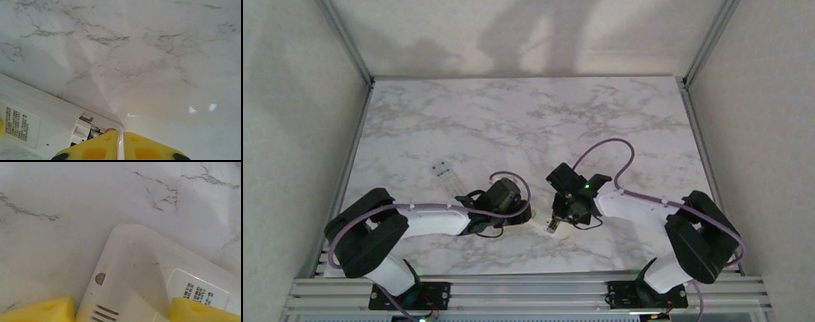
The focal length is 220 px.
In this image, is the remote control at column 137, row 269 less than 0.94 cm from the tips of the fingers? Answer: no
